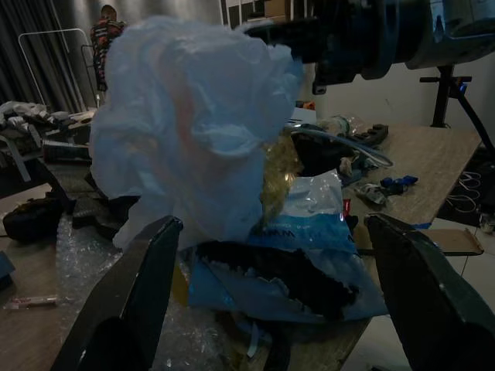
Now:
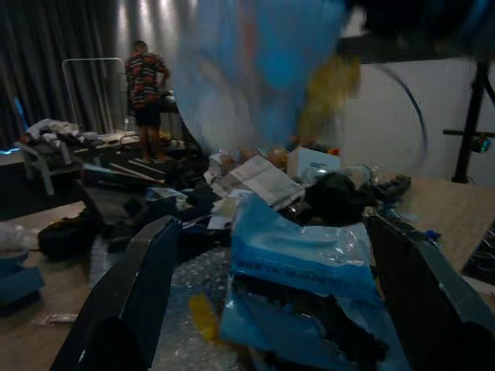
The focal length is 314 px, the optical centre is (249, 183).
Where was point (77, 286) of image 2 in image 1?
[51, 267]
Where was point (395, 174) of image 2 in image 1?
[372, 124]
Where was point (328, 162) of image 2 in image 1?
[304, 117]
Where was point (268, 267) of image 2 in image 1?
hidden
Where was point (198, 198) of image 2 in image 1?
hidden
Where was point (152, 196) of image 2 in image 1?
hidden
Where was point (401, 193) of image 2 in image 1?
[378, 142]
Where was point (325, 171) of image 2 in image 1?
[300, 125]
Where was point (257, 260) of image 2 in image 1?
hidden
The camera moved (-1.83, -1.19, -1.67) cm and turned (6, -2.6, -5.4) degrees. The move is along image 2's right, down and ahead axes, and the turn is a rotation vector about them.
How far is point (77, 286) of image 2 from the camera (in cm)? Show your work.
Same point in image 1: (51, 267)
Lens distortion: small
Without the rotation = (51, 267) rotated by (-6, 2.6, 5.4) degrees = (56, 282)
Disparity in x = 56 − 77 = -21 px
Pixels from centre = 56 − 249 = -193 px
Depth = (focal length × move right − pixels from centre × move ahead) ÷ disparity = (314 × (-1.83) − (-193) × (-1.67)) ÷ (-21) = (-574.62 − 322.31) ÷ (-21) = -896.93 ÷ (-21) = 42.7 cm
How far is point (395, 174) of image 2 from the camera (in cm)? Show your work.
Same point in image 1: (372, 124)
Lens distortion: small
Without the rotation = (372, 124) rotated by (-6, 2.6, 5.4) degrees = (391, 169)
Disparity in y = 169 − 174 = -5 px, too small to triangulate
Depth ≈ 76.5 cm
